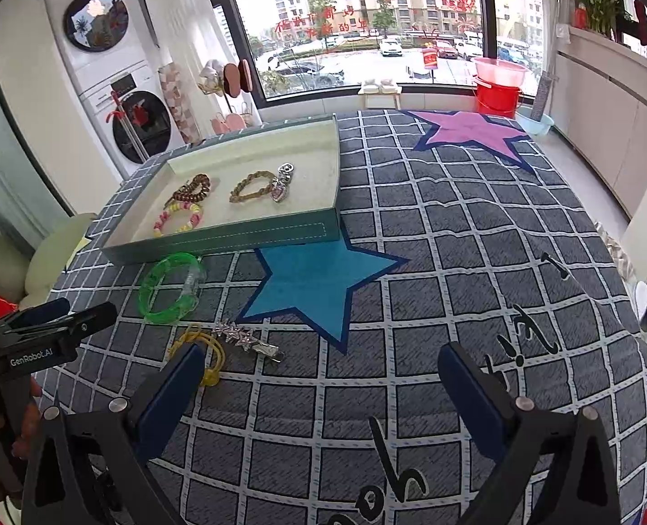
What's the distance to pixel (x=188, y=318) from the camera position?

roughly 21.1 cm

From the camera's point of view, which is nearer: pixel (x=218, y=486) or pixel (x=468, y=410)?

pixel (x=468, y=410)

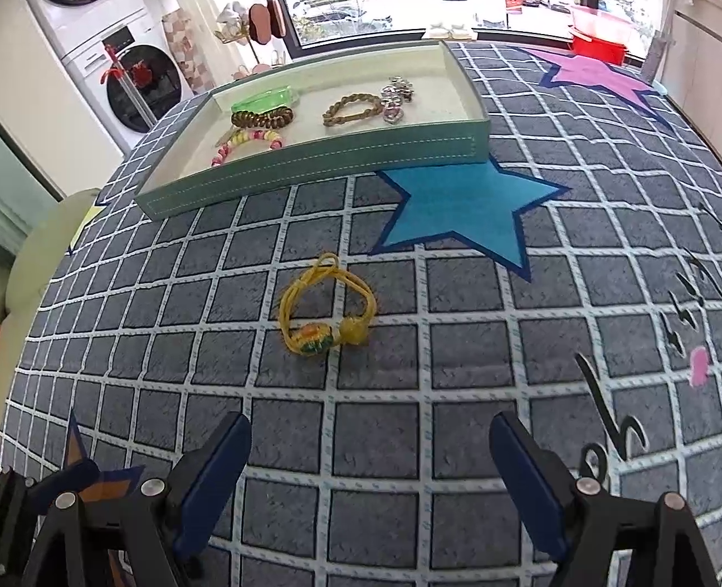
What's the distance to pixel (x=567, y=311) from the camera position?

roughly 14.7 cm

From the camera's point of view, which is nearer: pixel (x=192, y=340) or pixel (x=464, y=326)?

pixel (x=464, y=326)

